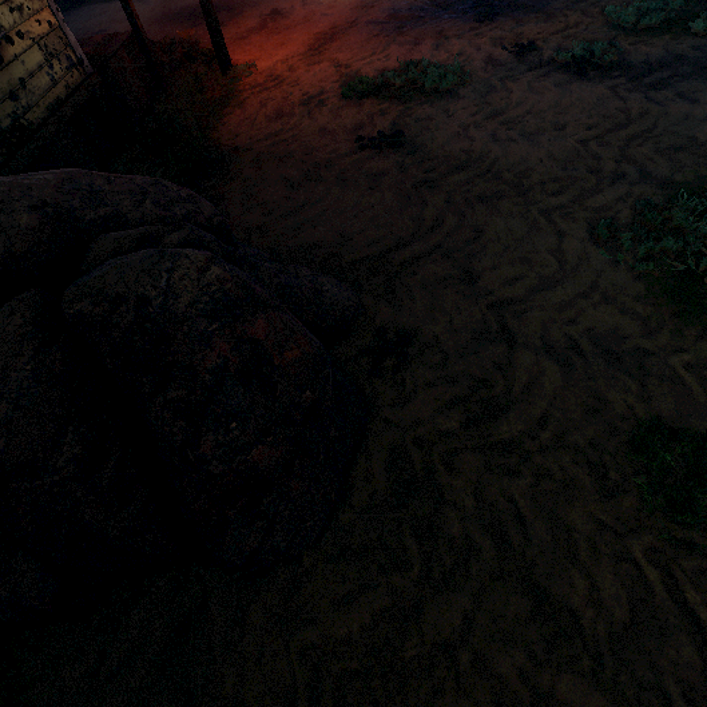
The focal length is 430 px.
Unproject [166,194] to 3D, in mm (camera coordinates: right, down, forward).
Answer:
(-1439, -1227, 3153)

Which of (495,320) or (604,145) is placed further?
(604,145)

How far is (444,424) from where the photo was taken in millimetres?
3085

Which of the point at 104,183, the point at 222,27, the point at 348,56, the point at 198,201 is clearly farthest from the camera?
the point at 222,27

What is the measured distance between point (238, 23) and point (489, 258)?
9.73 meters

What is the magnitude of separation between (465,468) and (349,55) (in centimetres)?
767

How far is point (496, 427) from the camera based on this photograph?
3.04 m

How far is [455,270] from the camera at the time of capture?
157 inches

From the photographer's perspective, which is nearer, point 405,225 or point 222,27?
point 405,225

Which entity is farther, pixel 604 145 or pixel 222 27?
pixel 222 27

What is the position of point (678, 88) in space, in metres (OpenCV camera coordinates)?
(4.02, -3.31, 5.39)

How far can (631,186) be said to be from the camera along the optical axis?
4.41 metres

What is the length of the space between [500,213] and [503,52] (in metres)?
4.07

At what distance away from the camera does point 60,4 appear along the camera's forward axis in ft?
43.6

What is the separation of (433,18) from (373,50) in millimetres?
1599

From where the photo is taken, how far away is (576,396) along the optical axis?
3.14 meters

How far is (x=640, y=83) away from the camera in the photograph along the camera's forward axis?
5.56m

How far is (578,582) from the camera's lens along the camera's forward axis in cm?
247

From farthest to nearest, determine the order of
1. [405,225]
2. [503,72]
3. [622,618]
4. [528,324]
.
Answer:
[503,72] → [405,225] → [528,324] → [622,618]

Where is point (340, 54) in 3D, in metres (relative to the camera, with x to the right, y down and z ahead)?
(-0.25, -5.48, 7.55)

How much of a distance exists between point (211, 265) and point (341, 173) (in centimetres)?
366

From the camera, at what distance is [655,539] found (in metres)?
2.56

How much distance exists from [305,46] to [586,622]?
9635 mm
